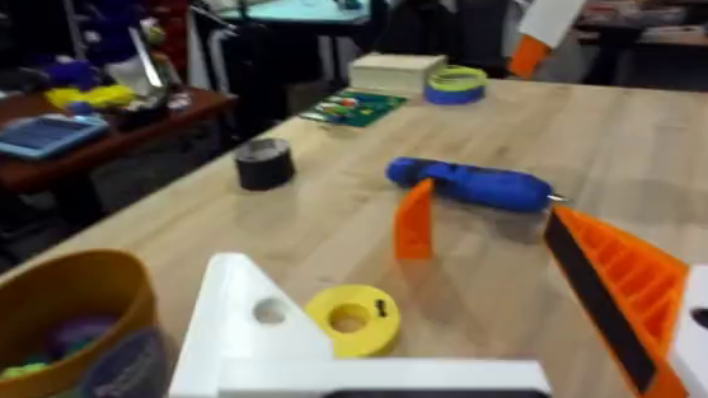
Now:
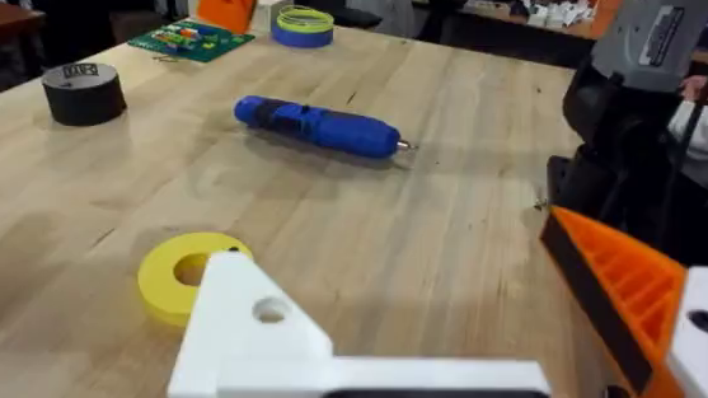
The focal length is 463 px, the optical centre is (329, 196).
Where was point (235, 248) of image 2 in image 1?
[382, 300]
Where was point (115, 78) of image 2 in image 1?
[287, 150]
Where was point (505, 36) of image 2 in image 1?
[699, 63]
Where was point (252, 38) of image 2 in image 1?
[406, 101]
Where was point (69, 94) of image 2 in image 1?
[252, 166]
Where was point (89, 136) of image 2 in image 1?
[266, 199]
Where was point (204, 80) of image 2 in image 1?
[361, 144]
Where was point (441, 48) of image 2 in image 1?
[608, 90]
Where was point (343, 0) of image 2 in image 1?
[499, 50]
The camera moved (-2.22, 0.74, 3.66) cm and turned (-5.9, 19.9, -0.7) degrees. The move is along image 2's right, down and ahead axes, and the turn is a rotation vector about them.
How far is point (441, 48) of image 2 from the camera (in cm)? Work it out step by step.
Same point in image 1: (608, 90)
Lens distortion: small
Without the rotation = (608, 90) rotated by (5.9, -19.9, 0.7) degrees = (426, 58)
Parallax in x = 426 - 441 = -15 px
Pixels from centre = 426 - 329 = 97 px
Depth = (focal length · move right - pixels from centre · move ahead) / parallax = (463 · (-2.22) - 97 · 3.66) / (-15) = (-1027.86 - 355.02) / (-15) = -1382.88 / (-15) = 92.2 cm
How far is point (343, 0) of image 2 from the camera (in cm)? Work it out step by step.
Same point in image 1: (499, 50)
Lens distortion: small
Without the rotation = (499, 50) rotated by (5.9, -19.9, 0.7) degrees = (336, 8)
Parallax in y = 8 - 0 = 8 px, too small to triangulate
Depth by eye ≈ 152.5 cm
